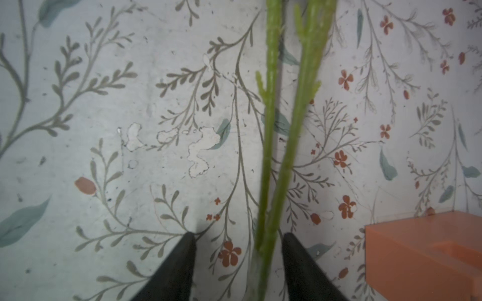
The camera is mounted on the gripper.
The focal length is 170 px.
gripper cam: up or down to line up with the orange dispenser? down
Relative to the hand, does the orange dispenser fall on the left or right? right
